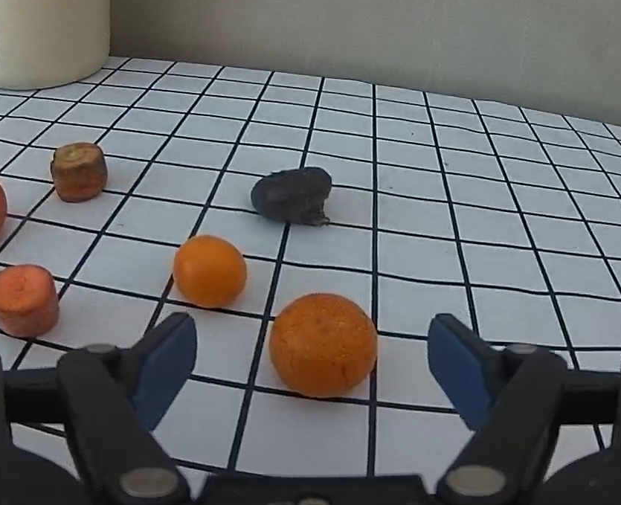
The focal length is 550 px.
the depth at the surface at x=501, y=62? -> Close to 48.8 cm.
Determine whether the surface at x=288, y=230 or the surface at x=523, y=355 is closer to the camera. -> Should be the surface at x=523, y=355.
What is the depth value of the surface at x=4, y=145? -> The surface at x=4, y=145 sits about 33.5 cm away.
Camera distance of the surface at x=233, y=280? -> Its depth is about 23.0 cm.
Please estimate how far the surface at x=523, y=355 lies from the surface at x=603, y=38. -> 49.4 cm or so.
